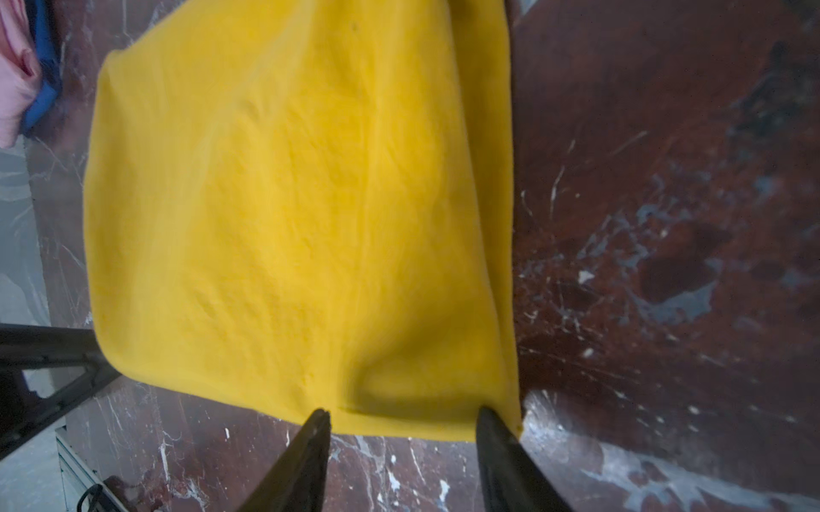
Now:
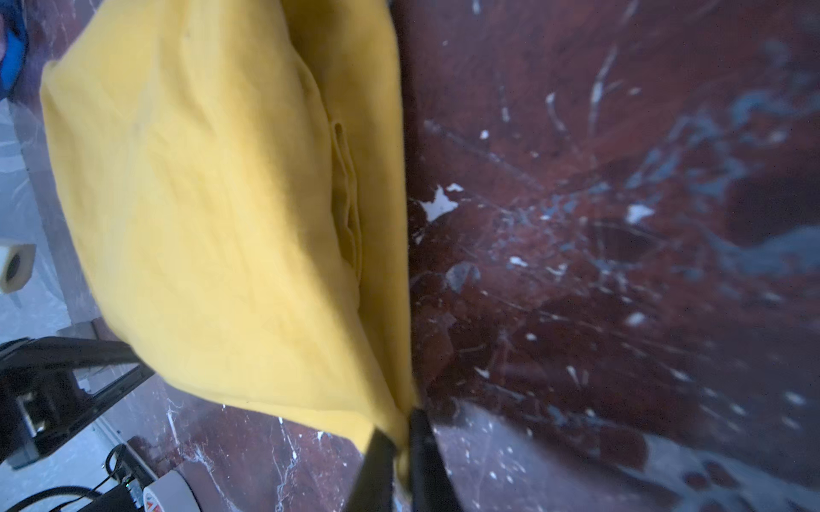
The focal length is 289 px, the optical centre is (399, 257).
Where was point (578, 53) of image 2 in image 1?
[541, 165]
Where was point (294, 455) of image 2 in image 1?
hidden
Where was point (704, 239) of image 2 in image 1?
[629, 295]
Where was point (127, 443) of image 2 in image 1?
[103, 483]
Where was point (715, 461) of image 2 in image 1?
[650, 460]
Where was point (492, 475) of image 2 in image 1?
hidden
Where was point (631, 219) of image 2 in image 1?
[581, 279]
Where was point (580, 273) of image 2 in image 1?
[548, 316]
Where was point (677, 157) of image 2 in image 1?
[608, 239]
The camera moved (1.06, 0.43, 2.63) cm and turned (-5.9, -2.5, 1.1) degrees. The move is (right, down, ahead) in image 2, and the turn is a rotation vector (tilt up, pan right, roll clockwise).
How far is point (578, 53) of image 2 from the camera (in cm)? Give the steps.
Match in image 1: (541, 165)
Lens distortion: small, but non-square pixels can throw off triangulation
Estimated depth ≈ 6.9 cm
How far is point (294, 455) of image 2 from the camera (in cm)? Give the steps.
Match in image 1: hidden, so can't triangulate
Estimated depth ≈ 17.6 cm
